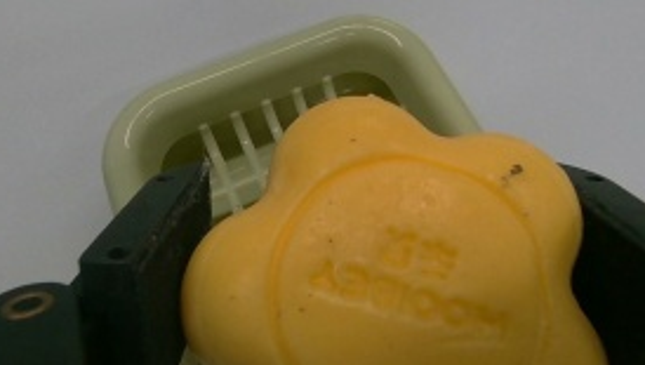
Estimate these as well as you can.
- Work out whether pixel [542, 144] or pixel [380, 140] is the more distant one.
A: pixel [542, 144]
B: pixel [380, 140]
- A: pixel [542, 144]
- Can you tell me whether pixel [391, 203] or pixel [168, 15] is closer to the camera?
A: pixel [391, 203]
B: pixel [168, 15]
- A: pixel [391, 203]
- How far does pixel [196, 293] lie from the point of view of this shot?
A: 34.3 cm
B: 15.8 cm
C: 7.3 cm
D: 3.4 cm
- C: 7.3 cm
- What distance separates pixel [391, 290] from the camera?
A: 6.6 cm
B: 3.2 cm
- A: 6.6 cm
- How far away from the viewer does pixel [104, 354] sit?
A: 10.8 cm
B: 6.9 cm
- B: 6.9 cm
